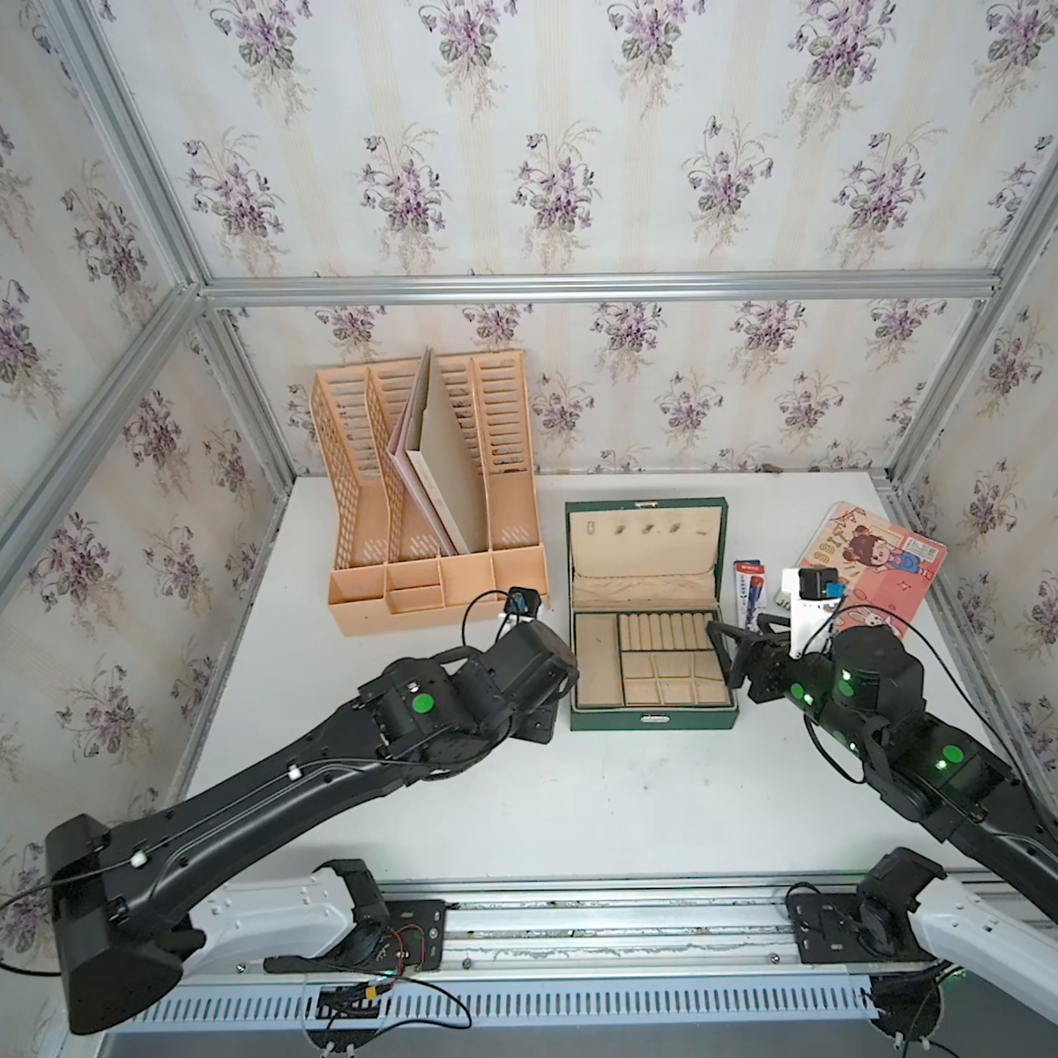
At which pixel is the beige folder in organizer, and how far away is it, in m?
(438, 458), 1.011 m
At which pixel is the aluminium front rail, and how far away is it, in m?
(546, 929), 0.762 m
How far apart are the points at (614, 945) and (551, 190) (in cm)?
96.5
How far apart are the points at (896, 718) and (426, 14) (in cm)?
89.6
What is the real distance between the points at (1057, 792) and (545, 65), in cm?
117.6
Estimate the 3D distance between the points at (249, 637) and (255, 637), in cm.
1.6
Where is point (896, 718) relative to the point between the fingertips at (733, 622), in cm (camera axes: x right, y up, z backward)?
8.4, -5.3, 20.7
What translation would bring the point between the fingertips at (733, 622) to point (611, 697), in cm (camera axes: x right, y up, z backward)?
-13.2, -12.6, -15.2
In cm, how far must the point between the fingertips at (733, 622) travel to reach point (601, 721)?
25.5
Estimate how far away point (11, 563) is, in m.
0.614
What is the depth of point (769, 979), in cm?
73.0
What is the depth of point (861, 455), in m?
1.261
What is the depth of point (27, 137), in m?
0.668
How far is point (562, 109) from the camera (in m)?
0.823
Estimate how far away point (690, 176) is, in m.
0.885
